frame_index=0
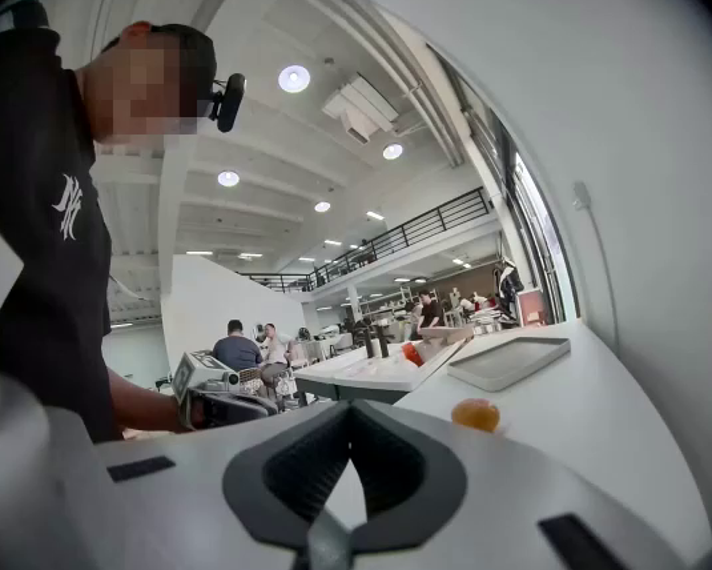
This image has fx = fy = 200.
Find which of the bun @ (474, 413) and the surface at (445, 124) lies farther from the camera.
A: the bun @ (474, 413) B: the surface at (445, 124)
B
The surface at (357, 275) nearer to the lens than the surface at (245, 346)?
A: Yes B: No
B
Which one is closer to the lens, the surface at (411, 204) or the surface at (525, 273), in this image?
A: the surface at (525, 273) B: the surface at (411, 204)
A
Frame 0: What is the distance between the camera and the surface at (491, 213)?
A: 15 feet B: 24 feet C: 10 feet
A
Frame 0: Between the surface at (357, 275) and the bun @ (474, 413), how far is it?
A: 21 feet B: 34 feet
A
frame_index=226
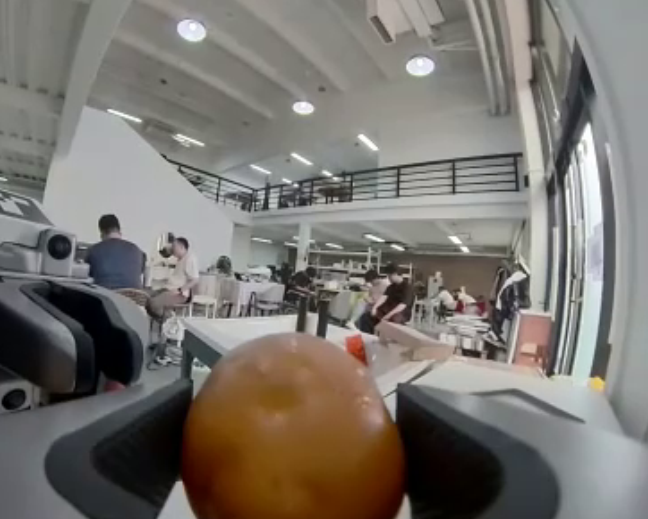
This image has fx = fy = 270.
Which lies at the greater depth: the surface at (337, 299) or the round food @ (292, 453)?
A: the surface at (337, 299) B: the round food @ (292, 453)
A
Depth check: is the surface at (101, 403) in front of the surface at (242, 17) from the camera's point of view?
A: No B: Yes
B
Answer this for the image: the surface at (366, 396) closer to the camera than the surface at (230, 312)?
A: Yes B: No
A
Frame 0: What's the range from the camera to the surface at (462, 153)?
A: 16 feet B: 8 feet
A
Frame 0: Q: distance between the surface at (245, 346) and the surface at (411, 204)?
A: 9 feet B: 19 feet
B
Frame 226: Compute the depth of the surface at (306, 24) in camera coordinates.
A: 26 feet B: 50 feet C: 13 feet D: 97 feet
C
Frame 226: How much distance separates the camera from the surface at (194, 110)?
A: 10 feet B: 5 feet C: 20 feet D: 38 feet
C
